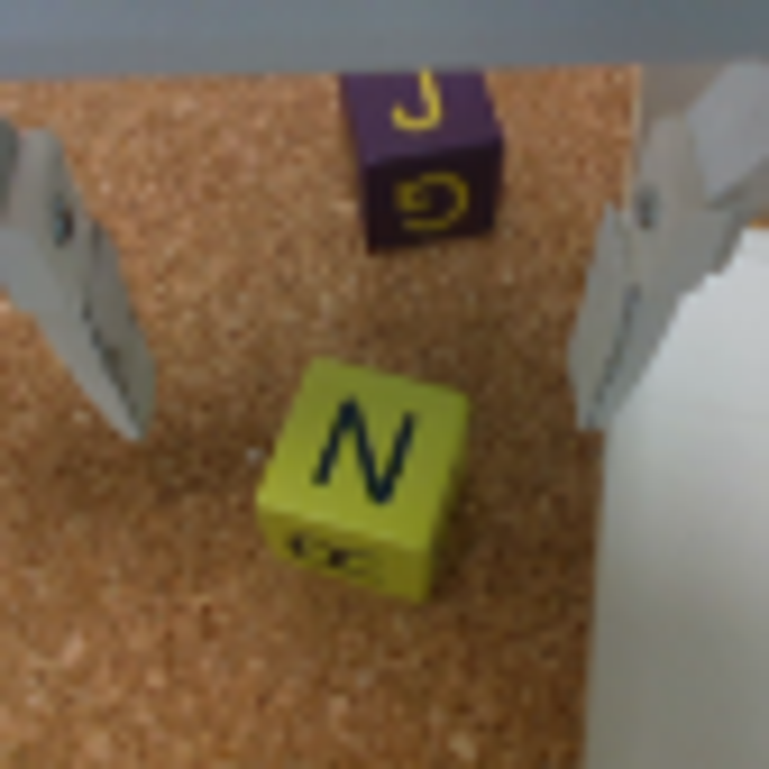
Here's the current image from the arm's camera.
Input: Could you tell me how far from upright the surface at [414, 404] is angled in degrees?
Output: 88
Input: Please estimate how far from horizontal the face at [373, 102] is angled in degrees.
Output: 1
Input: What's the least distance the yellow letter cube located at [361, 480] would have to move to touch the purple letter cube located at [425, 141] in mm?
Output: 53
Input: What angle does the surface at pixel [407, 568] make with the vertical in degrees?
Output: 0
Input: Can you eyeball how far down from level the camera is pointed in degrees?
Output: 60
